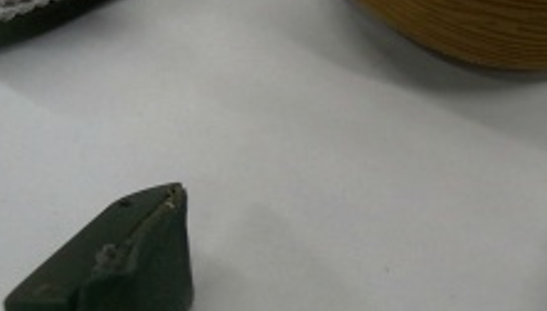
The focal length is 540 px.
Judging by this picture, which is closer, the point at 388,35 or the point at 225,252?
the point at 225,252

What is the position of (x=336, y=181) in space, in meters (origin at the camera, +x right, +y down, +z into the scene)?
(0.014, 0.006, 0.114)

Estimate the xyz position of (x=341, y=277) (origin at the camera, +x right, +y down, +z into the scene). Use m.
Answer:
(0.013, 0.024, 0.103)

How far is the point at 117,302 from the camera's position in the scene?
0.228 ft

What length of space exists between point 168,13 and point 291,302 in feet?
0.277

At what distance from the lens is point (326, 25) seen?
13.8 centimetres

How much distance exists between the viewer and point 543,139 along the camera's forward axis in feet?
0.368

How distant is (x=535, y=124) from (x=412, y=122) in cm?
2.8

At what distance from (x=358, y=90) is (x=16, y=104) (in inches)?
3.19

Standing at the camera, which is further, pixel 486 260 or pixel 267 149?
pixel 267 149

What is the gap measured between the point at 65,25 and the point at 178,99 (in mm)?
41

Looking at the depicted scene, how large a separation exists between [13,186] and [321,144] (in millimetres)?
67

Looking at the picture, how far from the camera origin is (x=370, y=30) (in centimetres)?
13.5

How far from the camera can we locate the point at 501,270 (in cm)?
9.9

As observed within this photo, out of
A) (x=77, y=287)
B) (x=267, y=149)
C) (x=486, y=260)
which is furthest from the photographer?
(x=267, y=149)

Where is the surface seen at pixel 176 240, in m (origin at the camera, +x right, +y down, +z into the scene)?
(-0.015, 0.013, 0.086)

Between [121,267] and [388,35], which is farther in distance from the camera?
[388,35]

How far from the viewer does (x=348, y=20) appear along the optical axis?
0.138 meters

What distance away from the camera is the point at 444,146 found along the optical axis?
0.115 m

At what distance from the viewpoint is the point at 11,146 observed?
13.1cm

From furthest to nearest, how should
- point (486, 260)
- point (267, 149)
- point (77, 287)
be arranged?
point (267, 149)
point (486, 260)
point (77, 287)

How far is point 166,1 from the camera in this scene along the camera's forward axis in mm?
150
